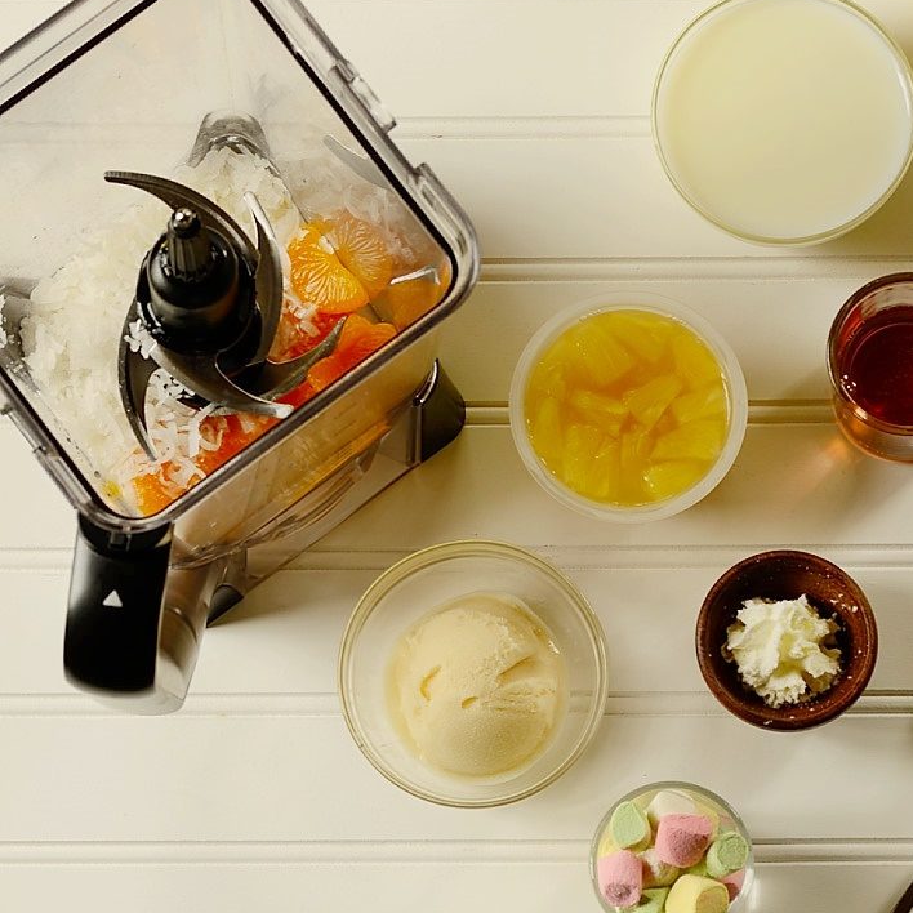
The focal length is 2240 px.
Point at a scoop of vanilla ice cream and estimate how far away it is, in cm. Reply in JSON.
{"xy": [477, 686], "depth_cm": 76.6}
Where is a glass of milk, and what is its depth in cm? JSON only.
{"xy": [785, 114], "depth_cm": 81.0}
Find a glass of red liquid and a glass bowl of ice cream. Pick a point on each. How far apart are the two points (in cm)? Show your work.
Glass of red liquid: pixel (908, 365), depth ≈ 79.6 cm
Glass bowl of ice cream: pixel (475, 673), depth ≈ 76.7 cm
Difference in the image plane ≈ 18.6 cm
Depth difference = 79.6 - 76.7 = 2.9 cm
Straight-line distance = √(difference in the image plane² + depth difference²) = √(18.6² + 2.9²) = 18.8 cm
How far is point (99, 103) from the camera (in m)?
0.70
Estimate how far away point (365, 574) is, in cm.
79.8
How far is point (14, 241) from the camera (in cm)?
70.0
